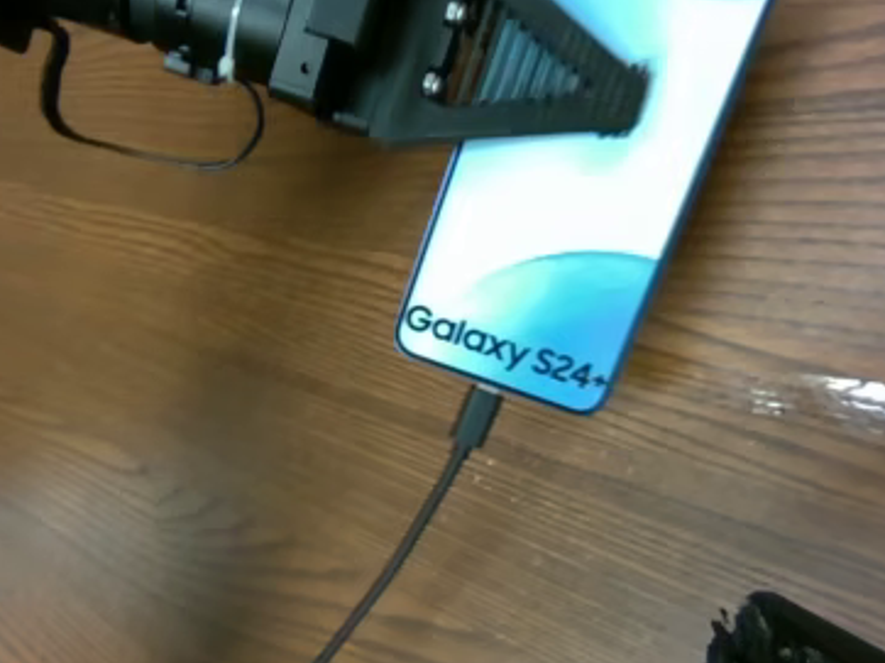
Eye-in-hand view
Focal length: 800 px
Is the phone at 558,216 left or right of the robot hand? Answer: right
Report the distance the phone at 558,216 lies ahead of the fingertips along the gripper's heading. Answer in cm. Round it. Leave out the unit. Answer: 18
